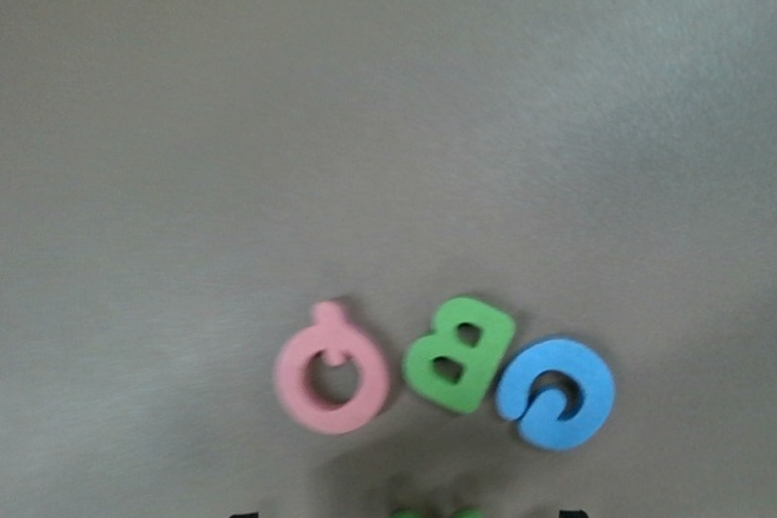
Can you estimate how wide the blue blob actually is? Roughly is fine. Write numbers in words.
Three centimetres
